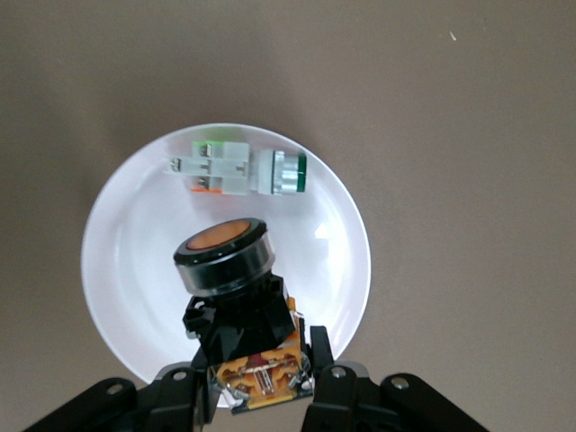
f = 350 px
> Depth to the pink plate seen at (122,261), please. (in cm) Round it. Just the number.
23
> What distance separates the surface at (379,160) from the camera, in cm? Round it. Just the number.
23
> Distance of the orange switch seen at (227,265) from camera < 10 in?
yes
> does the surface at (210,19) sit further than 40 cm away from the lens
no
